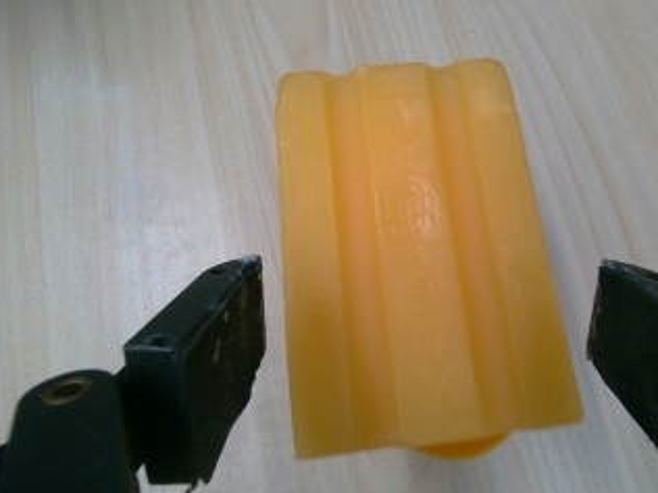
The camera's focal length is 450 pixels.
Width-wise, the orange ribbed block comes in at 7.2 centimeters.
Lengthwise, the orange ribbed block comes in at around 11.6 centimeters.
